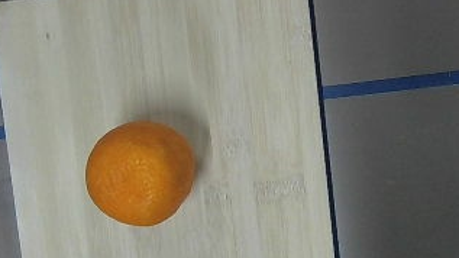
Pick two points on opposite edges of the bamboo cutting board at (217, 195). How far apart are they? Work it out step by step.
Real size ~ 24.3 cm
Endpoints: (18, 219), (326, 183)
Size in the image = sqrt((326 - 18)**2 + (219 - 183)**2) = 310 px
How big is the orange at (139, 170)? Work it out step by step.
Real size ~ 7.2 cm
Endpoints: (116, 219), (163, 124)
Size in the image = sqrt((163 - 116)**2 + (219 - 124)**2) = 106 px
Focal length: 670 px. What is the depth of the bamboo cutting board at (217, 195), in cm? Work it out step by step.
Depth = focal length * real size / size in the image = 670 * 24.3 / 310 = 52.5 cm
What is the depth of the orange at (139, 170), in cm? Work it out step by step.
Depth = focal length * real size / size in the image = 670 * 7.2 / 106 = 45.5 cm
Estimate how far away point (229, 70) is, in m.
0.508
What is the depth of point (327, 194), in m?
0.513
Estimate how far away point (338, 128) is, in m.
0.513
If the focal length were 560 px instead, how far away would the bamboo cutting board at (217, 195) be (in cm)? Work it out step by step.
Depth = focal length * real size / size in the image = 560 * 24.3 / 310 = 43.9 cm
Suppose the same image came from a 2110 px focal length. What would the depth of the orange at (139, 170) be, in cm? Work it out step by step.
Depth = focal length * real size / size in the image = 2110 * 7.2 / 106 = 143.3 cm
